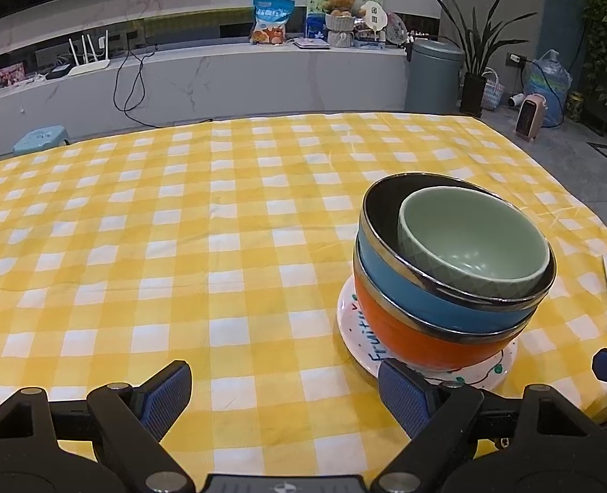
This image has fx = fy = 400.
What depth does the camera see the spot at column 267, row 273 at in inches?

The estimated depth of the spot at column 267, row 273 from the camera is 13.2 in.

What's the as-the-crow-flies distance from the spot at column 524, row 190 to the spot at column 267, row 273 in inches?

distance from the spot at column 524, row 190 to the spot at column 267, row 273 is roughly 14.9 in

Ranking the spot at column 141, row 440 and the spot at column 387, row 108 by distance from the camera, which comes out farther?

Measured from the camera, the farther of the spot at column 141, row 440 and the spot at column 387, row 108 is the spot at column 387, row 108.

please estimate depth for the spot at column 561, row 468
Answer in inches.

The range from the camera to the spot at column 561, row 468 is 2.1 in.

Estimate how far from the lens the spot at column 524, row 190 is. Answer in inches.

The depth of the spot at column 524, row 190 is 19.0 in.

Give me the range from the camera to the spot at column 172, row 2. Answer in inches.

By my estimate, the spot at column 172, row 2 is 60.6 in from the camera.

Depth of the spot at column 138, row 378 from the viewer in inches?

The camera is separated from the spot at column 138, row 378 by 9.8 in.

